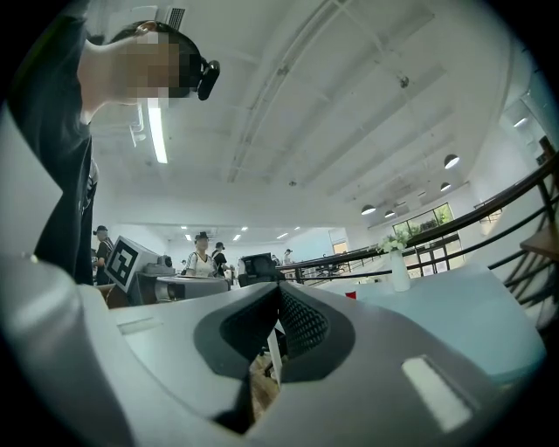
distance from camera to pixel [236, 142]:
2.44 m.
pixel [364, 127] z distance from camera:
2.64 m.
pixel [262, 121] distance from lens:
2.06 m.
